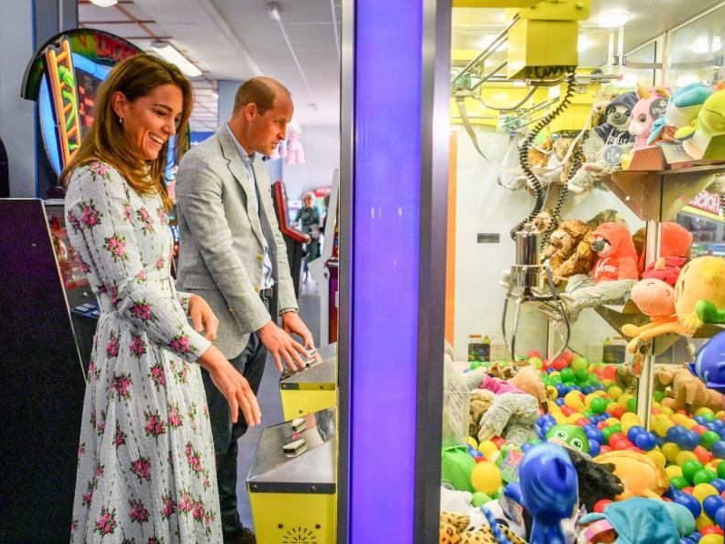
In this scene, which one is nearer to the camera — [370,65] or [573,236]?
[370,65]

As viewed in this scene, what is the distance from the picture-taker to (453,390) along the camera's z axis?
1.76m

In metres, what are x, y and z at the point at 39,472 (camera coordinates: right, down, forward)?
(-1.22, 0.76, 2.25)

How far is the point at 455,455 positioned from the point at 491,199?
1.90 meters

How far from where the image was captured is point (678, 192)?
227 cm

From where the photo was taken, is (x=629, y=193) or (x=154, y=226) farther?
(x=629, y=193)

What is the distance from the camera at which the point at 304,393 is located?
2112 millimetres

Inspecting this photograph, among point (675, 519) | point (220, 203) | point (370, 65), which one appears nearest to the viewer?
point (370, 65)

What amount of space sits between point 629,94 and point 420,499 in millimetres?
1977

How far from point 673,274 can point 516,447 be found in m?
0.88

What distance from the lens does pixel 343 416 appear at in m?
1.11

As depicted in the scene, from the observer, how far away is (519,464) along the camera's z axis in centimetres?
126

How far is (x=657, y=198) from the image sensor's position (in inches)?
91.1

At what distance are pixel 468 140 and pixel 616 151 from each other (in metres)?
1.01

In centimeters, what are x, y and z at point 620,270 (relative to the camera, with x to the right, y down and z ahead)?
(109, -1, 250)

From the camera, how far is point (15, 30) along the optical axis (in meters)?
2.53

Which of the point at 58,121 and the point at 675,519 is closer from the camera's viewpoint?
the point at 675,519

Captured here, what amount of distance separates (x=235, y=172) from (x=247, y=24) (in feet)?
15.8

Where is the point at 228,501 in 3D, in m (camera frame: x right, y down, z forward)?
(-0.50, 0.86, 2.22)

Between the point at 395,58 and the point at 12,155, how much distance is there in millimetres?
2185

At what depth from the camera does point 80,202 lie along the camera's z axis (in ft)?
4.25

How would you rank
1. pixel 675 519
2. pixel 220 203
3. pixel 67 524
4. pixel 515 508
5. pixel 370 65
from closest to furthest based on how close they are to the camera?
pixel 370 65
pixel 515 508
pixel 675 519
pixel 220 203
pixel 67 524

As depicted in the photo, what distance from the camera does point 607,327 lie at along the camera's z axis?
3.09 meters
